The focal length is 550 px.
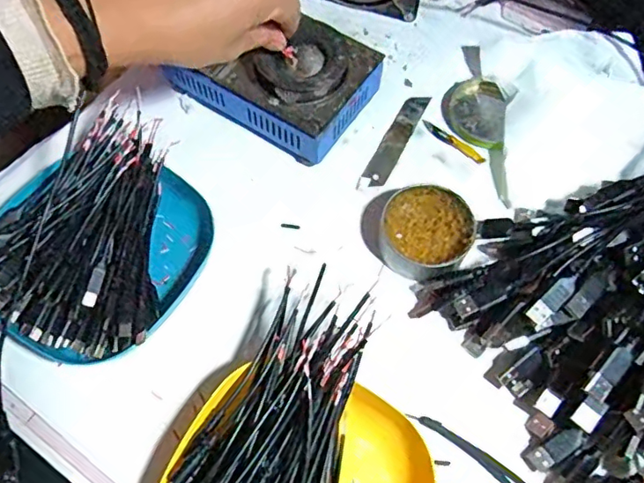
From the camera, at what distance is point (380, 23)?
19.21 inches

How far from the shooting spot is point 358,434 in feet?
1.090

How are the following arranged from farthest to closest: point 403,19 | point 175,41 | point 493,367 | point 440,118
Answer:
point 403,19, point 440,118, point 493,367, point 175,41

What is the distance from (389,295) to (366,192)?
84 mm

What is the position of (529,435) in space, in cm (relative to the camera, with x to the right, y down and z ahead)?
(12.8, 11.9, 33.7)

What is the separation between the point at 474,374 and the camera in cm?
35.5

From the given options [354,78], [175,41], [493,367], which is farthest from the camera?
[354,78]

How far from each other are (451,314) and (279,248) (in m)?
0.127

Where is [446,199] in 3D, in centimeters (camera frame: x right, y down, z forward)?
(8.7, -2.9, 38.5)

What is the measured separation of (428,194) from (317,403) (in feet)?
0.551

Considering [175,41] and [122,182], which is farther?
[122,182]

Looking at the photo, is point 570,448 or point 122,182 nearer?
point 570,448

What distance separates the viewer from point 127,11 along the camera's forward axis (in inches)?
11.40

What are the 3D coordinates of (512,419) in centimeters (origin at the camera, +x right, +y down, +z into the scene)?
(11.9, 11.1, 34.3)

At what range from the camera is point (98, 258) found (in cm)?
35.9

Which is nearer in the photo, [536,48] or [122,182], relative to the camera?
[122,182]

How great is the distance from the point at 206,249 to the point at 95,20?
0.162m

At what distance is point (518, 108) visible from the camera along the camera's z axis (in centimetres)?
42.4

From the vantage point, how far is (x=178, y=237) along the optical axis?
388mm

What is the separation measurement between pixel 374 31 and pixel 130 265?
291mm

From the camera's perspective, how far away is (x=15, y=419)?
1.114ft

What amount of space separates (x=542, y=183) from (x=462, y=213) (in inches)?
2.86

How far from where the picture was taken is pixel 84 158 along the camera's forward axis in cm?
37.8
